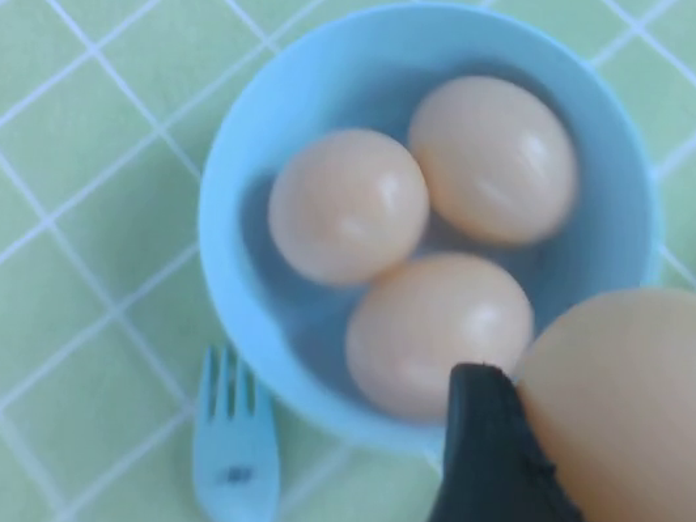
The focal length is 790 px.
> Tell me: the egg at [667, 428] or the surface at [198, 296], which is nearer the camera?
the egg at [667, 428]
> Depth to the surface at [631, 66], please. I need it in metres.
0.274 metres
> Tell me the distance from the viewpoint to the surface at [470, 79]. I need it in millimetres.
234 millimetres
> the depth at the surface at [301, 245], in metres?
0.219 metres
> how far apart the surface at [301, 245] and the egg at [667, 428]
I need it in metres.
0.137 metres
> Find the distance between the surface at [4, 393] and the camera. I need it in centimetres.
26.5 centimetres
